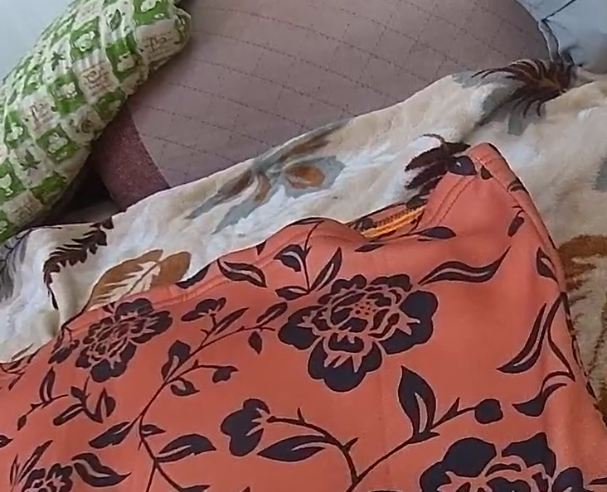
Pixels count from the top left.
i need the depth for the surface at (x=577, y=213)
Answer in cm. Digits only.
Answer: 27.9
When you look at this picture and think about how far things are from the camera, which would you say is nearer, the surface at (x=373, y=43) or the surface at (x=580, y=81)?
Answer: surface at (x=580, y=81)
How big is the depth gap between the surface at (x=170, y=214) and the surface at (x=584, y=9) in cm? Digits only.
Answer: 16.1
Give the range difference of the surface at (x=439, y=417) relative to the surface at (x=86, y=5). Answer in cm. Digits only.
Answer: -31.6
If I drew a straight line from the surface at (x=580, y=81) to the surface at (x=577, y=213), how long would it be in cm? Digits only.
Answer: 20.5
